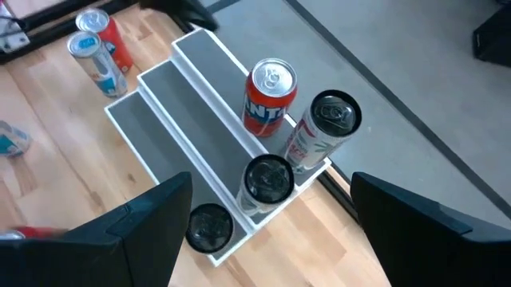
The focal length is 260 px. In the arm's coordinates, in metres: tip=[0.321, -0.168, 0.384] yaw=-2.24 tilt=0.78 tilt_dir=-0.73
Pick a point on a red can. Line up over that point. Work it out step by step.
Red can: at (270, 88)
Spot straight below the gripper: (248, 239)
Gap right in the picture ≈ 0.016 m
Gap up in the picture ≈ 0.153 m
Picture right, in the arm's axes = (cos(yaw), sin(yaw)) = (cos(-2.24), sin(-2.24)) = (-0.620, -0.784)
Picture up, in the arm's axes = (-sin(yaw), cos(yaw)) = (0.784, -0.620)
Move = gap right × picture right + gap up × picture up = 0.016 × (-0.620, -0.784) + 0.153 × (0.784, -0.620) = (0.110, -0.107) m
Target = tip + move = (0.321, -0.168) + (0.110, -0.107) = (0.431, -0.275) m
Length of the move = √(0.110² + (-0.107)²) = 0.153 m
Lined up to begin with (within 0.02 m)? 0.153 ≥ 0.02, so no
